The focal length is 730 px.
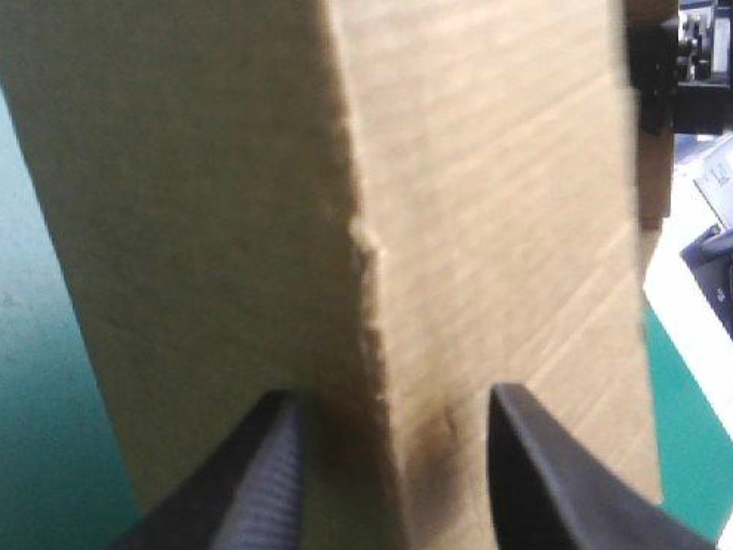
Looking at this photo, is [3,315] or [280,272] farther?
[3,315]

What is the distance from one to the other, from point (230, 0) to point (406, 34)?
0.027 metres

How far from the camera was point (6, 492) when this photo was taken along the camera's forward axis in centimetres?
34.2

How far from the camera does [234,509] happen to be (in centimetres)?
8.3

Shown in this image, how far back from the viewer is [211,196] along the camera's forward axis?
0.409 ft

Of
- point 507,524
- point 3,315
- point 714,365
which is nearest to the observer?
point 507,524

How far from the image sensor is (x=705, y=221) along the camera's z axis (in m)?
1.146

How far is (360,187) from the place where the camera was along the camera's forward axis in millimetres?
105

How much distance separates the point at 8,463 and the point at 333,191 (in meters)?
0.304

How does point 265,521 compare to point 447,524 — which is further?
point 447,524

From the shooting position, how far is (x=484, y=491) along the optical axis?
0.143 m

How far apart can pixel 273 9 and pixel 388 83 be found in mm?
20

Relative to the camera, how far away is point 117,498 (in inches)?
14.67

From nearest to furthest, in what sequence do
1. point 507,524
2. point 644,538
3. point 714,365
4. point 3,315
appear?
point 644,538 → point 507,524 → point 3,315 → point 714,365

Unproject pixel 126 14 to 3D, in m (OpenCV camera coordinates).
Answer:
(-0.040, -0.044, 0.124)

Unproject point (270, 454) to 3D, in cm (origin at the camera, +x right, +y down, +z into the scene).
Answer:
(-1.2, 2.3, 9.6)

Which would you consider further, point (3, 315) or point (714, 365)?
point (714, 365)

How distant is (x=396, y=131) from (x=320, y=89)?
0.016 metres

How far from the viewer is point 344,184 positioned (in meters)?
0.104

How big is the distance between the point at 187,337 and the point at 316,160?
57mm

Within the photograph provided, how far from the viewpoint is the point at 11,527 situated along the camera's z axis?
33.8 cm

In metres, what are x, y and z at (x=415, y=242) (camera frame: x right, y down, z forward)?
(0.008, -0.005, 0.118)

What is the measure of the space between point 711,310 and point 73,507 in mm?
894
